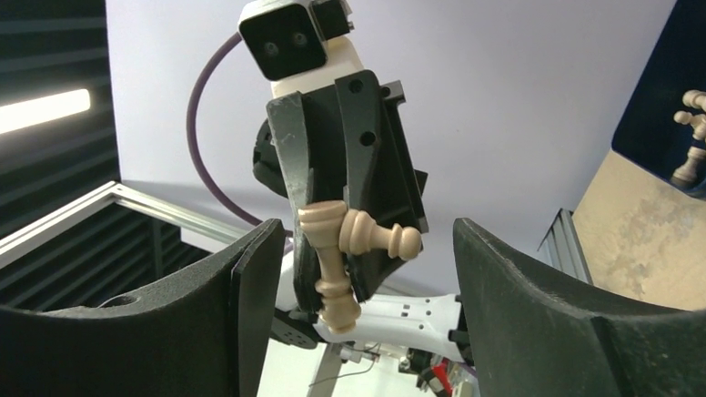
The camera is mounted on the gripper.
Prompt: Please find the distance between the dark blue tray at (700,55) and the gripper's fingertips. I need it in centimetres.
Response: 44.2 cm

